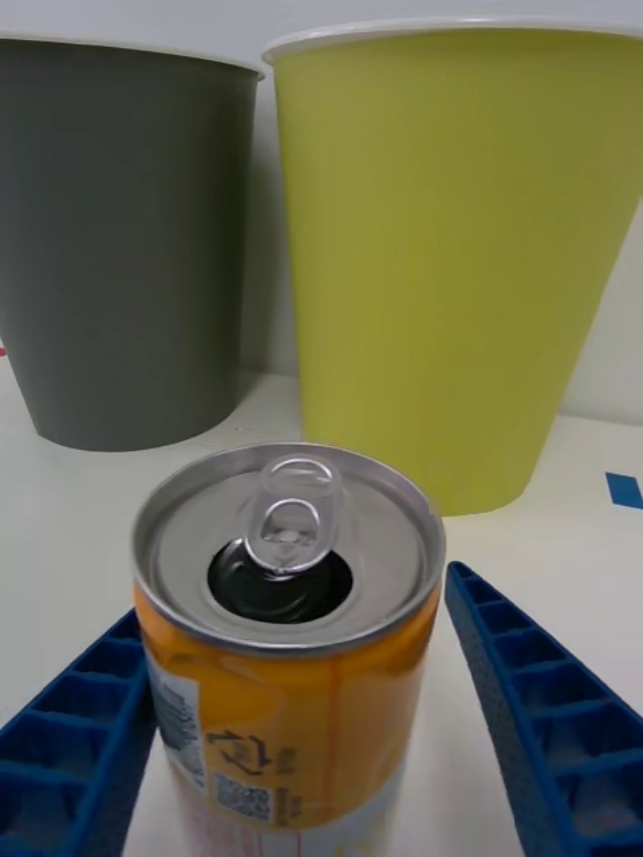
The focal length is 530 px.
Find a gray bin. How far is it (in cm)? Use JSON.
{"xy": [123, 212], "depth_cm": 27.8}
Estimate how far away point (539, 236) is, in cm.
22.1
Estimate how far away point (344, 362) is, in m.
0.278
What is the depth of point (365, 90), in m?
0.201
